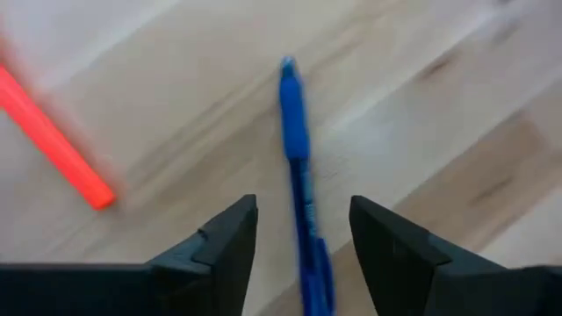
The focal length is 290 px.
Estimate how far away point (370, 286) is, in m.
0.087
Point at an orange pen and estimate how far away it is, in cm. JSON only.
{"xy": [53, 132], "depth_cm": 12.0}
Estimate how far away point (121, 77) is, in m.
0.125
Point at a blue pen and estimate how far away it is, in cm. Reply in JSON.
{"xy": [299, 158], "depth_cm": 12.8}
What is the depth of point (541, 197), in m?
0.140
